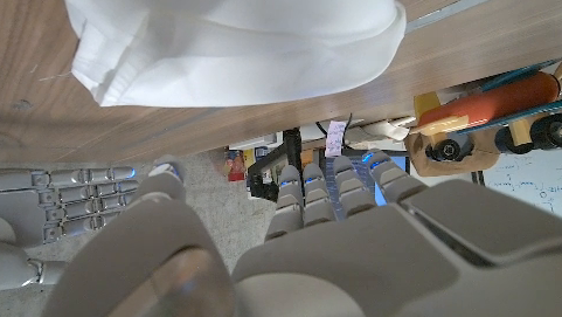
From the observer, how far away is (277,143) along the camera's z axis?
779 mm

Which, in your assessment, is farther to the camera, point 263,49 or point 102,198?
point 102,198

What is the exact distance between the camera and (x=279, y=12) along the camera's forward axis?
5.57 inches

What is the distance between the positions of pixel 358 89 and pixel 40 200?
438 mm

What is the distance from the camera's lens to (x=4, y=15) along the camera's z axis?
0.464 feet

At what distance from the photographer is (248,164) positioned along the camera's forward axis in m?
1.043

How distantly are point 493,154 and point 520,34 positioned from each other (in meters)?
1.584

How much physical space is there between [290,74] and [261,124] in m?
0.368

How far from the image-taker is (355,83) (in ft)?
0.578

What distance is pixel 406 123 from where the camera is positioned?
3.117ft

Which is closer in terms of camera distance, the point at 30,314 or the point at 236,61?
the point at 236,61

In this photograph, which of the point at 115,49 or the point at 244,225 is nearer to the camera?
the point at 115,49

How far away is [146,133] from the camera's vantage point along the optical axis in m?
0.472

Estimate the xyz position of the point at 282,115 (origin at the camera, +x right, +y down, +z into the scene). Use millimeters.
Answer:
(0, -73, 479)

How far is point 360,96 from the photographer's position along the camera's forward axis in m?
0.427

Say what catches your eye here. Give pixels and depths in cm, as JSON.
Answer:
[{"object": "crumpled white napkin", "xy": [234, 16], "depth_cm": 13.7}]

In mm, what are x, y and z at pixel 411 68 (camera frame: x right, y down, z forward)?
(160, -103, 338)

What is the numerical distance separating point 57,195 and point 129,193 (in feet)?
0.285
